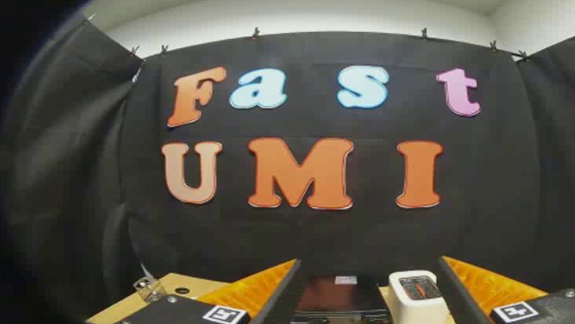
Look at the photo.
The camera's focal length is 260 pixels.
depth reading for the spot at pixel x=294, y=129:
95.2 centimeters
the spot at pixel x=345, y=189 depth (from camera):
89.1 centimeters
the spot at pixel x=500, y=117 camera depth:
75.7 centimeters
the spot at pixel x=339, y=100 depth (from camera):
92.2 centimeters
